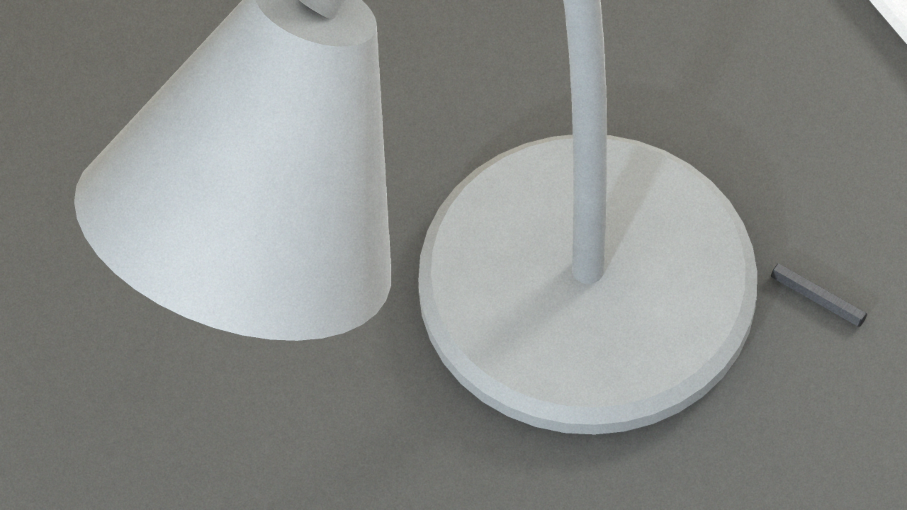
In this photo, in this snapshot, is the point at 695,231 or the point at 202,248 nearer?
the point at 202,248

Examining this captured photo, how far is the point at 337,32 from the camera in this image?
1286 millimetres

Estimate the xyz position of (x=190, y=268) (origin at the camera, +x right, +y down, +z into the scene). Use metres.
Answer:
(-0.082, 0.004, 1.293)

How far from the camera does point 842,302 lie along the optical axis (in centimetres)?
166.5

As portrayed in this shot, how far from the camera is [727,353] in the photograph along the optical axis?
1.64 m

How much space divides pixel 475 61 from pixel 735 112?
0.364ft

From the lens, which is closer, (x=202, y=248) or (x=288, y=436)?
(x=202, y=248)

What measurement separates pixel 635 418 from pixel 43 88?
294 mm

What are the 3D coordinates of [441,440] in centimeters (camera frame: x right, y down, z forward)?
(-0.5, 7.4, 164.1)

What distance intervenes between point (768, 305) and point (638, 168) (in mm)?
77

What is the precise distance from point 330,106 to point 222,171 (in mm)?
39

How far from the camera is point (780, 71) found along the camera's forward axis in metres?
1.73

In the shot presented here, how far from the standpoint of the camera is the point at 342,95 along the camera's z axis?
1286mm

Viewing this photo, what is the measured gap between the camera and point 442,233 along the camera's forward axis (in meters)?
1.67

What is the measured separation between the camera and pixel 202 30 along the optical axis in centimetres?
174.3

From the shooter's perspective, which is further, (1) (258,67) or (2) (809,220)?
(2) (809,220)

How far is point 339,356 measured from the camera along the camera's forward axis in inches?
65.39

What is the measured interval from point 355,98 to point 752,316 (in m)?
0.40

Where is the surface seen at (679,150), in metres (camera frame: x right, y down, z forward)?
(0.093, -0.043, 1.711)

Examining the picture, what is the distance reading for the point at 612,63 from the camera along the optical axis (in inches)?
68.25
